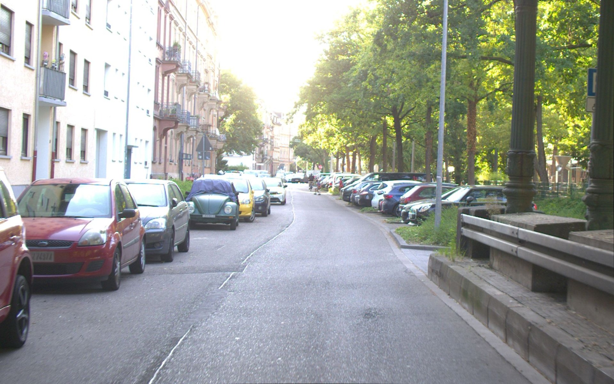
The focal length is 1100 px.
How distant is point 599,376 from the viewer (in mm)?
6944

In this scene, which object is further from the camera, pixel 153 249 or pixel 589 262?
pixel 153 249

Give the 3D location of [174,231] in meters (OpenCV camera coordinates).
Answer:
(-2.26, 0.74, 19.00)

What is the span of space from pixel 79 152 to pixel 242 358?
33.5m

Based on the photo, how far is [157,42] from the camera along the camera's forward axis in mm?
61641

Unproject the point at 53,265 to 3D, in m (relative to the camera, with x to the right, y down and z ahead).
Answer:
(-3.11, 0.95, 13.56)

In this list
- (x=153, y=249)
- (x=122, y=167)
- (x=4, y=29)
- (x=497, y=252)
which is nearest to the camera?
(x=497, y=252)

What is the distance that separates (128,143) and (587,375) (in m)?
46.7

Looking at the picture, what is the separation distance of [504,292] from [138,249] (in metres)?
5.83

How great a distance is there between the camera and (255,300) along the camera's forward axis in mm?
13588

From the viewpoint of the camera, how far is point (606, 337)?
8.38 m

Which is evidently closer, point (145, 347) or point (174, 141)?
point (145, 347)

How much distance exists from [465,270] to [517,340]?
4550mm

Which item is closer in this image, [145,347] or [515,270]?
[145,347]

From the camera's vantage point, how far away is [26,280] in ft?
31.7

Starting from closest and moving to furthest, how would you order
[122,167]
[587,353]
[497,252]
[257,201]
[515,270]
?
[587,353], [515,270], [497,252], [257,201], [122,167]

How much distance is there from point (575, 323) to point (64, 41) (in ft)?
99.4

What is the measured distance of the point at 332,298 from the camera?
13.9 m

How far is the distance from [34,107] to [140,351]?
24.3 metres

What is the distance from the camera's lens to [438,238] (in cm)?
2504

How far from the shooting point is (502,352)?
31.8ft

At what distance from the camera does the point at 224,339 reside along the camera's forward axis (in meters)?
10.4

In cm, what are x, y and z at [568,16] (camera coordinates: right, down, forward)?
(755, -487, 3136)
